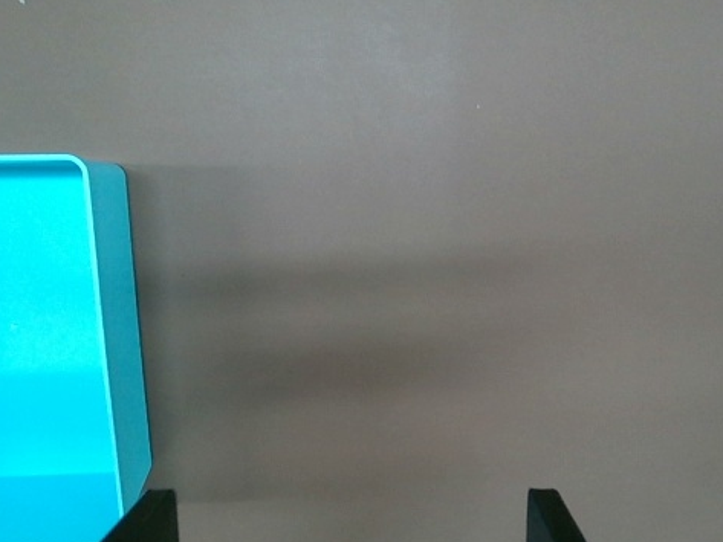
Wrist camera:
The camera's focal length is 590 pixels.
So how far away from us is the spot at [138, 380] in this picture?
About 55.6 centimetres from the camera.

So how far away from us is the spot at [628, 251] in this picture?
About 56.7 centimetres from the camera.

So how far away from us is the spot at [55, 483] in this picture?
About 58.2 centimetres from the camera.

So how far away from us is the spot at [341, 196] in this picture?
About 55.0 centimetres from the camera.

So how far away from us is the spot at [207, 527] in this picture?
About 61.7 centimetres from the camera.

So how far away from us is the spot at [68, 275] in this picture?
About 55.7 centimetres from the camera.

